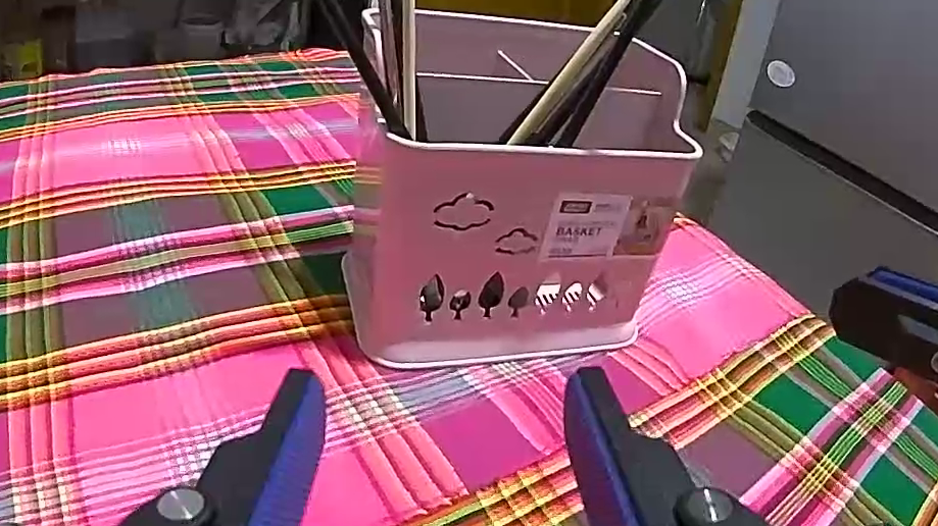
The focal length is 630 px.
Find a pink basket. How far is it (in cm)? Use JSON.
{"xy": [538, 245], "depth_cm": 26.7}
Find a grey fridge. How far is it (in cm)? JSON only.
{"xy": [895, 80], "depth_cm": 82.7}
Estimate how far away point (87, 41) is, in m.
1.34
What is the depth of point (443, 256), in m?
0.26
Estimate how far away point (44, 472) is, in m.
0.19
